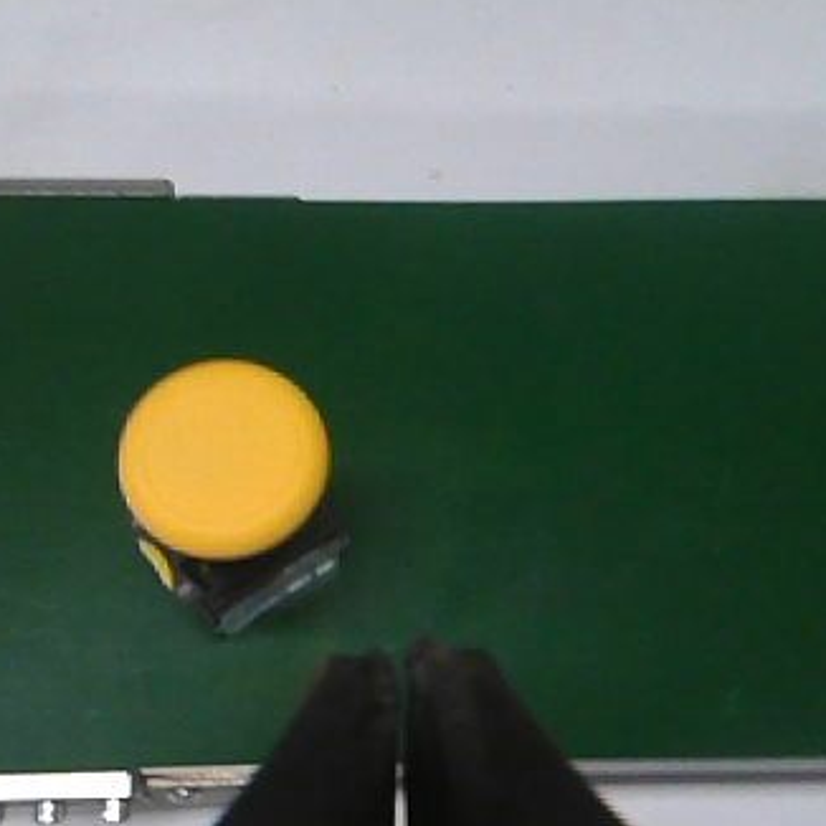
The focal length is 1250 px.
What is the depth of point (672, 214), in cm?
33.6
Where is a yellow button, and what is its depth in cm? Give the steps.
Location: (224, 444)
Edges: (120, 459), (328, 459)
Size in the image = 328 - 120 = 208 px
True size ≈ 4.2 cm
Distance = focal length · true size / size in the image = 1250 · 4.2 / 208 = 25.2 cm
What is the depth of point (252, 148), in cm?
41.7
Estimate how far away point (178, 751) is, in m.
0.284
